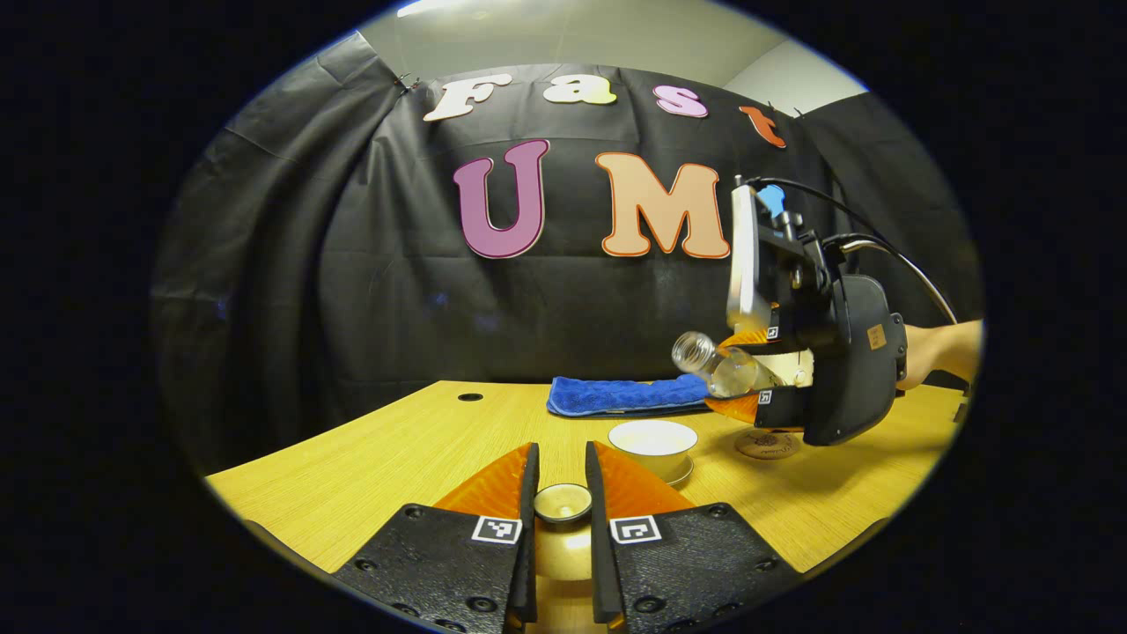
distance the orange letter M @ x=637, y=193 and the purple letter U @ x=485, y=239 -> 15 in
